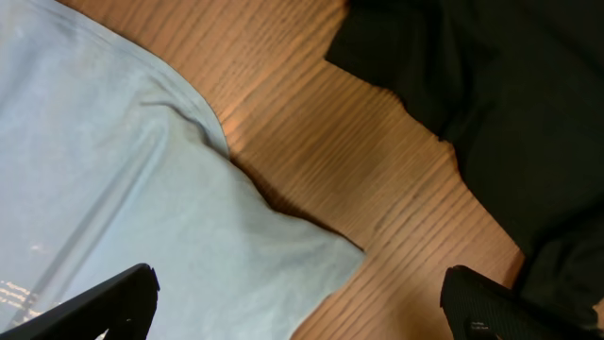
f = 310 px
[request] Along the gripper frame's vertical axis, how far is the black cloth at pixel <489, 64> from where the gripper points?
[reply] up by 4.8 centimetres
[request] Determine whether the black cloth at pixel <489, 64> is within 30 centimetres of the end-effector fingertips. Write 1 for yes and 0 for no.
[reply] 1
